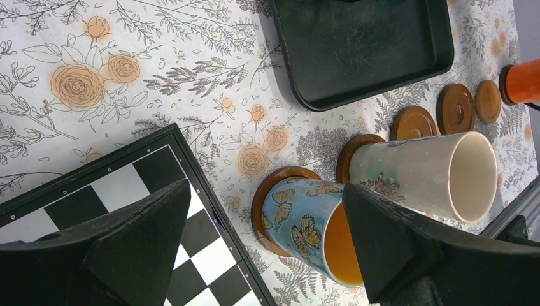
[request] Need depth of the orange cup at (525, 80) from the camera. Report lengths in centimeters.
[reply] Looks like 56.2 centimeters.
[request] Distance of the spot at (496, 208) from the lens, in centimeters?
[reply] It's about 59.3 centimeters away.
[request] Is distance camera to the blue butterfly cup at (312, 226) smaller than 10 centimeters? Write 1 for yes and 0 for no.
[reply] 0
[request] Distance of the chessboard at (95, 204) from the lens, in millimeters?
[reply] About 228 millimeters.
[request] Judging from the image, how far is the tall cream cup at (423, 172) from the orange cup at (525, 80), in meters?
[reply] 0.502 meters or so.
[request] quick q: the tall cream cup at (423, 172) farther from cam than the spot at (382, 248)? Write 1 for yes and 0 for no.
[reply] 1
